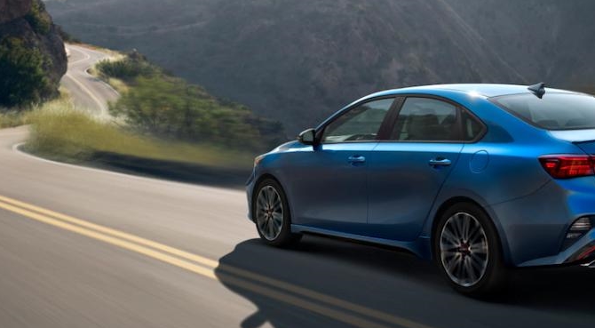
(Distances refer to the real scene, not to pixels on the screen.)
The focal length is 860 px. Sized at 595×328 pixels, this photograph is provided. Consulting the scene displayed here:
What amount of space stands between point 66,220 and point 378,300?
5.11 meters

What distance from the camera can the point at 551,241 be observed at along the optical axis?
5.24 metres

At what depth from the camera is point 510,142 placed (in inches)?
222

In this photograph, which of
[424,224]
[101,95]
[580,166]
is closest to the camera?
[580,166]

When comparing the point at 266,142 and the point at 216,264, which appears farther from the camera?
the point at 266,142

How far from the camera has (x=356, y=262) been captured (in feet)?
23.7

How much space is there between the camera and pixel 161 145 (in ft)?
65.4

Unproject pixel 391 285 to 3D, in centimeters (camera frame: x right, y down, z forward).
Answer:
(69, 90, 631)

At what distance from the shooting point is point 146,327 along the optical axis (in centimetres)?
532

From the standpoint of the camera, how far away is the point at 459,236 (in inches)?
230

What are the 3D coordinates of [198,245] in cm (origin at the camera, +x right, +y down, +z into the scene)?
(-92, 76, 809)

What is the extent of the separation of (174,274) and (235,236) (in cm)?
177

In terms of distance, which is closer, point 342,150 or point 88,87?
point 342,150

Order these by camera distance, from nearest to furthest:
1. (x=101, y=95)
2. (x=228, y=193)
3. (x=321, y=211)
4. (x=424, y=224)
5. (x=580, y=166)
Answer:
(x=580, y=166) < (x=424, y=224) < (x=321, y=211) < (x=228, y=193) < (x=101, y=95)

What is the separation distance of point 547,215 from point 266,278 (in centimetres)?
231

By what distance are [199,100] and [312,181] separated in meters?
13.8

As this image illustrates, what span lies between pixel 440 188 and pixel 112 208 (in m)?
5.86

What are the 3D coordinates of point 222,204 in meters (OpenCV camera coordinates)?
(-0.95, 0.52, 11.06)

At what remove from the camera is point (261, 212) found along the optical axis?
8203mm

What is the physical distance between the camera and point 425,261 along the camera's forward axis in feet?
23.7

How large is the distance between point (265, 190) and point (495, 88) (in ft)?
8.46

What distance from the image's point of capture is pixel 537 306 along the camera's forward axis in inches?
220

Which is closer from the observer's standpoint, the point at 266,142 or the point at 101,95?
the point at 266,142
